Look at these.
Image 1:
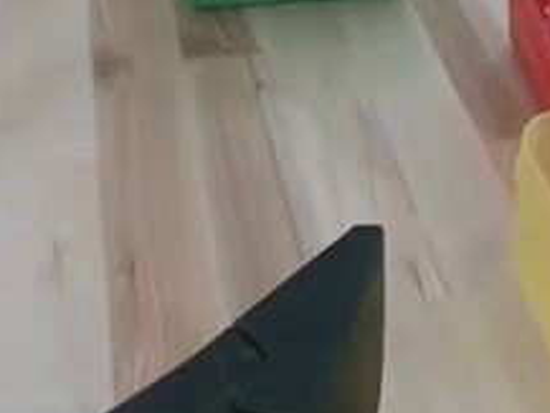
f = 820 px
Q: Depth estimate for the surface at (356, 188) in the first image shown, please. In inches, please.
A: 14.5
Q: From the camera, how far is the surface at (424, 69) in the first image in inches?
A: 16.5
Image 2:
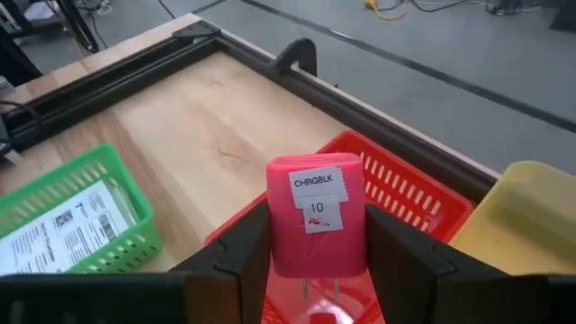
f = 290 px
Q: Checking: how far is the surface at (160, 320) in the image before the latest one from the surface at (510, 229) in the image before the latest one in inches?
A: 5.9
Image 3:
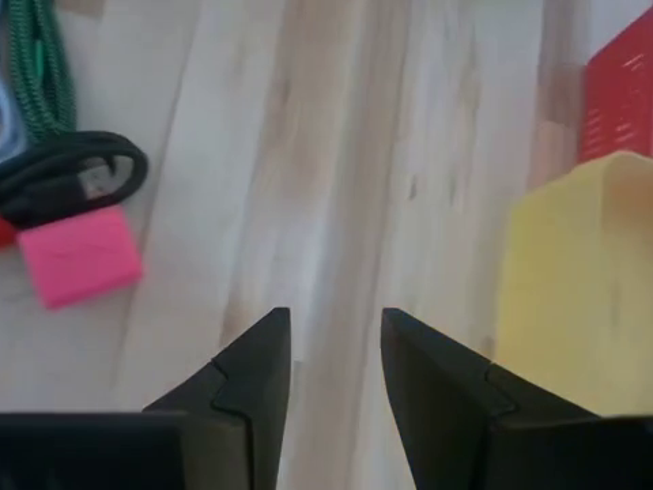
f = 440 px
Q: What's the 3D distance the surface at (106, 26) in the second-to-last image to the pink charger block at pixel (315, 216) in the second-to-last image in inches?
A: 130.1
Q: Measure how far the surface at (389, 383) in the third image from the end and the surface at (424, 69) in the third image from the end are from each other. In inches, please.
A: 7.0
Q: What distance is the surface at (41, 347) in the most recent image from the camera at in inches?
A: 7.3
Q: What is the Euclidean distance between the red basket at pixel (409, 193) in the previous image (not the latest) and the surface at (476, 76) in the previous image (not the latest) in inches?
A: 73.6
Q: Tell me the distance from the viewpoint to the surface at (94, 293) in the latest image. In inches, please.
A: 6.7
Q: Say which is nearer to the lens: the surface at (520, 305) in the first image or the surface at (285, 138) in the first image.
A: surface at (520, 305) in the first image
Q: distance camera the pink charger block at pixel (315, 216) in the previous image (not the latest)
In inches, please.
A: 3.6
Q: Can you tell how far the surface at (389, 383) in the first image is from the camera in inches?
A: 12.2
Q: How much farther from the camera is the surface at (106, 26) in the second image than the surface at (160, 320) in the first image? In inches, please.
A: 91.0
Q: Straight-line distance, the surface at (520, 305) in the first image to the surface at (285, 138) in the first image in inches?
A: 5.2
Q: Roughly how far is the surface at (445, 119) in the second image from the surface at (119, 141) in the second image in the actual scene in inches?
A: 60.9
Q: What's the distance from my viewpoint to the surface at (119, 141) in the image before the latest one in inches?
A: 14.1
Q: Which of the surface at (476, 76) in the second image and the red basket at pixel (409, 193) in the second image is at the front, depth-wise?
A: red basket at pixel (409, 193) in the second image
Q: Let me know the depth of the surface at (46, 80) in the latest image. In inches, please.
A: 7.5
